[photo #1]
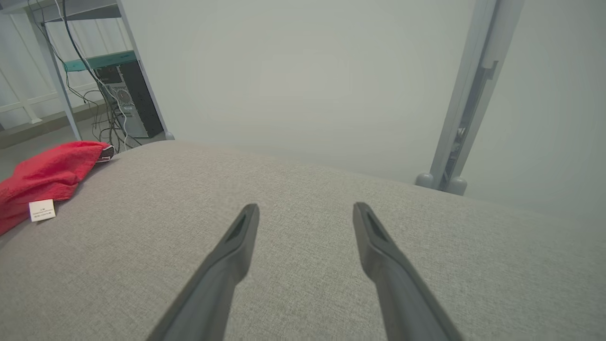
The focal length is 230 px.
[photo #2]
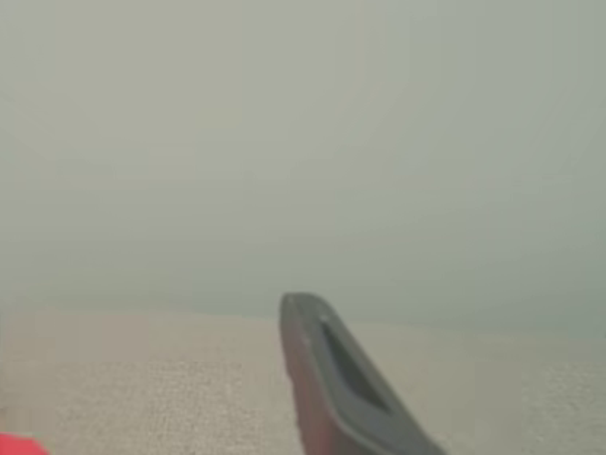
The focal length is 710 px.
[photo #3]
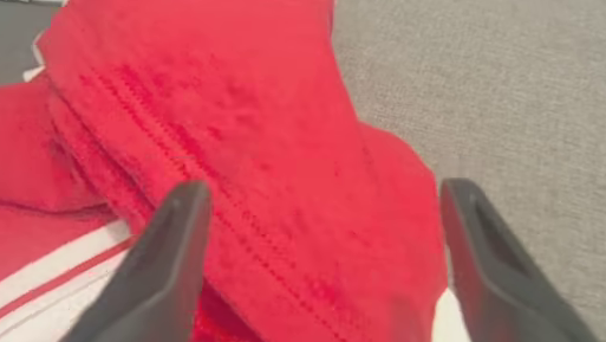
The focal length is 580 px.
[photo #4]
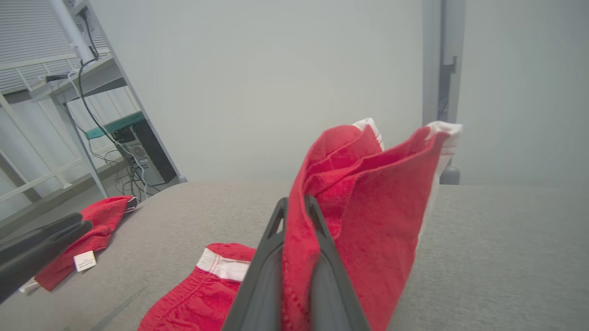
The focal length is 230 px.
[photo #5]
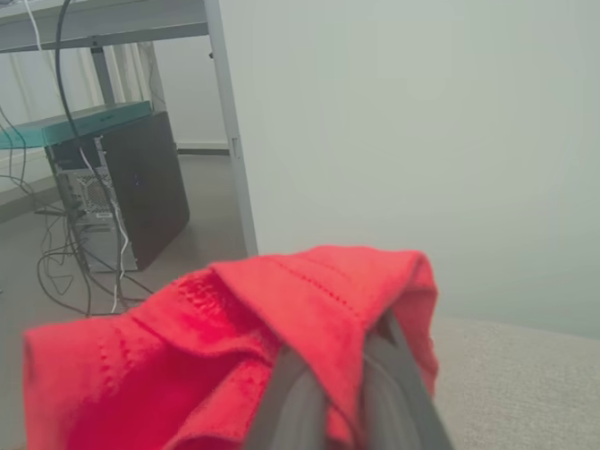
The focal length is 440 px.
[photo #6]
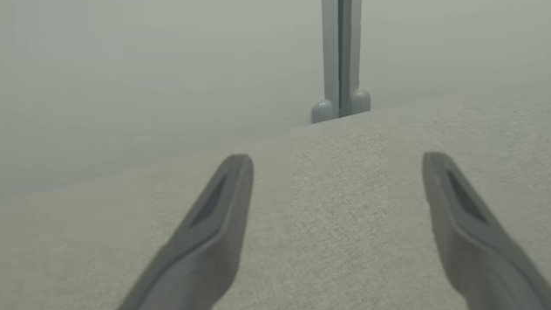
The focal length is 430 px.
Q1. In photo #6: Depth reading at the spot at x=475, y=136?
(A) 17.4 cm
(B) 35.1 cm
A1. (B) 35.1 cm

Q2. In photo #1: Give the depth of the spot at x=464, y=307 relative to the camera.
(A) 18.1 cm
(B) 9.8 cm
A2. (A) 18.1 cm

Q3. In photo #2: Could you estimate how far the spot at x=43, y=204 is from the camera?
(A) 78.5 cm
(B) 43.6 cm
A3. (A) 78.5 cm

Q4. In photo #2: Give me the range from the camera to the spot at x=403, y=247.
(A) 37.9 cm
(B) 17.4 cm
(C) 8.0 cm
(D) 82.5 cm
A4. (D) 82.5 cm

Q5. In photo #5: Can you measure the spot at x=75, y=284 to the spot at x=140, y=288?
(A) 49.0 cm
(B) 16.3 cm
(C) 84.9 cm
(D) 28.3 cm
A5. (D) 28.3 cm

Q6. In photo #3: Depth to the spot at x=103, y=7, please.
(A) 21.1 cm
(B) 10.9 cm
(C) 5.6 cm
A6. (A) 21.1 cm

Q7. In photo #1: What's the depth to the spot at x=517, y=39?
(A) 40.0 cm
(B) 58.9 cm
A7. (A) 40.0 cm

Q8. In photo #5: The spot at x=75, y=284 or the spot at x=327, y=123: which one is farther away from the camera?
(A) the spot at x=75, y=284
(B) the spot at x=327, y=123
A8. (A) the spot at x=75, y=284

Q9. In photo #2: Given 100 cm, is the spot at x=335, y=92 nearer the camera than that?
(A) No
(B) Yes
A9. (B) Yes

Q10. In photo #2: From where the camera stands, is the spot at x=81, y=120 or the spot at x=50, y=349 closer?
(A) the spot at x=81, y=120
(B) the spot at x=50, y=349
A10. (B) the spot at x=50, y=349

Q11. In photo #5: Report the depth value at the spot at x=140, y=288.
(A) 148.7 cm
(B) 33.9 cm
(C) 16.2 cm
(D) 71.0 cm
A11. (A) 148.7 cm

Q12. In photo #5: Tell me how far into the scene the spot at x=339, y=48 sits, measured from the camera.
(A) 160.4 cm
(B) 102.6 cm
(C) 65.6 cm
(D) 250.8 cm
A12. (C) 65.6 cm

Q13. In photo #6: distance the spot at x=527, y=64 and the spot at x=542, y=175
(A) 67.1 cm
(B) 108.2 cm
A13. (A) 67.1 cm

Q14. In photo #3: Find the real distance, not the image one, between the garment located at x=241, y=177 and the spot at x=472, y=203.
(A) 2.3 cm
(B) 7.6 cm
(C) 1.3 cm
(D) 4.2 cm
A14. (B) 7.6 cm

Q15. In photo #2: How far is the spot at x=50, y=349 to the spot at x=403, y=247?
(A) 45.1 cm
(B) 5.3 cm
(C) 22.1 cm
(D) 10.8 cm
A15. (A) 45.1 cm

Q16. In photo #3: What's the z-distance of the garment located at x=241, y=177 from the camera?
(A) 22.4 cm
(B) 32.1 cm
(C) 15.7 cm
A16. (C) 15.7 cm

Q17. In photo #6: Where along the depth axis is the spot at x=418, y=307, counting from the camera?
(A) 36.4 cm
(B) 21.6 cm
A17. (B) 21.6 cm

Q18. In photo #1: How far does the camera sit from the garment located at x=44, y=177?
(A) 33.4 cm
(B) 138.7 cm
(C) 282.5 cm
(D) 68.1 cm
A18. (A) 33.4 cm

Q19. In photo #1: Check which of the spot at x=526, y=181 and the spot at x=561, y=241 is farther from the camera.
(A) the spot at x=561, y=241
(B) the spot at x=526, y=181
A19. (B) the spot at x=526, y=181

